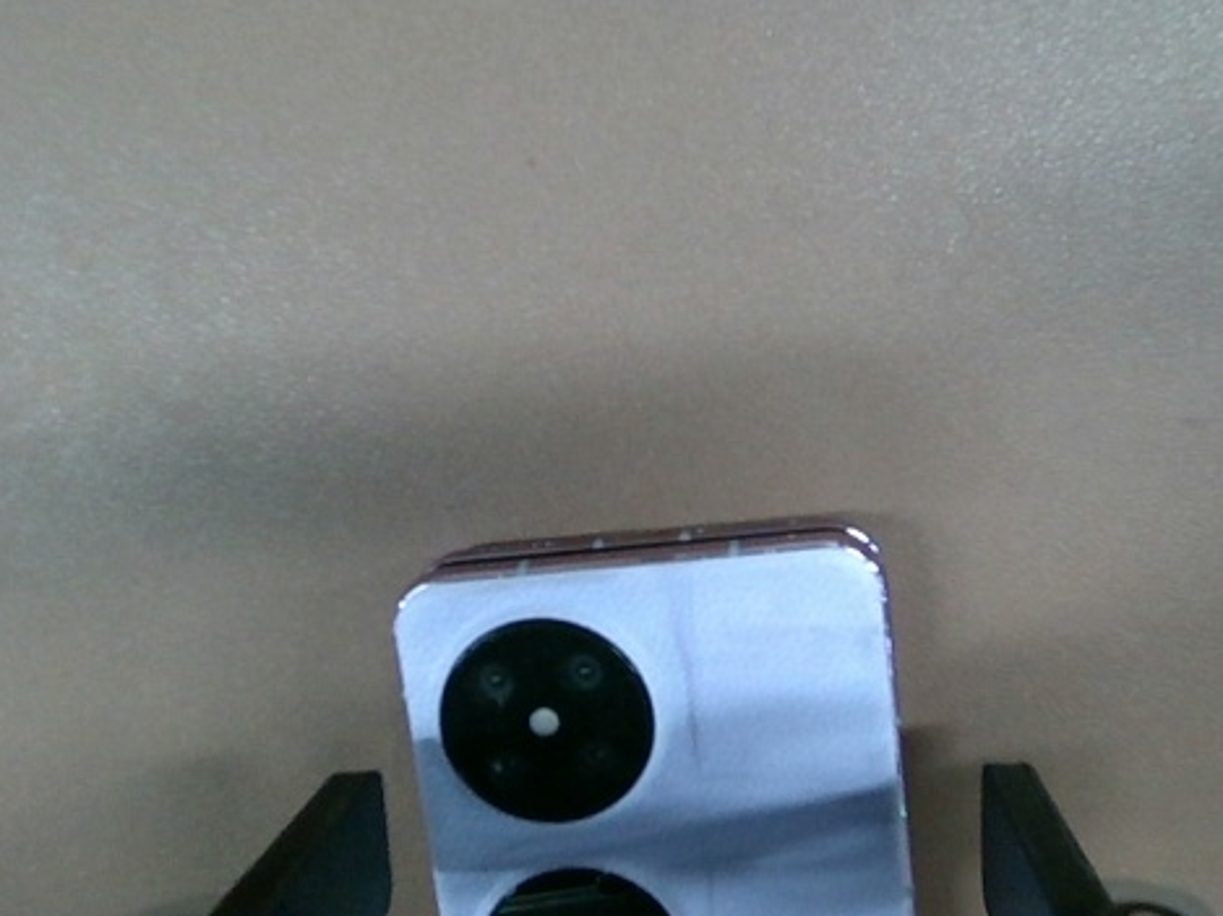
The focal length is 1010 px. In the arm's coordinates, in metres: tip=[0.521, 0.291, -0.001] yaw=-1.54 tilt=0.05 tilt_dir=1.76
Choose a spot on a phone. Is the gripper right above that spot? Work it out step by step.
Phone: at (655, 713)
Where the gripper would land: (685, 784)
Offset right in the picture ≈ -0.002 m
Offset up in the picture ≈ 0.018 m
Picture right, in the arm's axes = (cos(yaw), sin(yaw)) = (cos(-1.54), sin(-1.54)) = (0.031, -1.000)
Picture up, in the arm's axes = (-sin(yaw), cos(yaw)) = (1.000, 0.031)
Move = offset right · picture right + offset up · picture up = -0.002 · (0.031, -1.000) + 0.018 · (1.000, 0.031) = (0.018, 0.003) m
Goal = tip + move = (0.521, 0.291) + (0.018, 0.003) = (0.539, 0.294) m
Distance to move = √(0.018² + 0.003²) = 0.018 m
Lined up (within 0.02 m)? 0.018 < 0.02, so yes
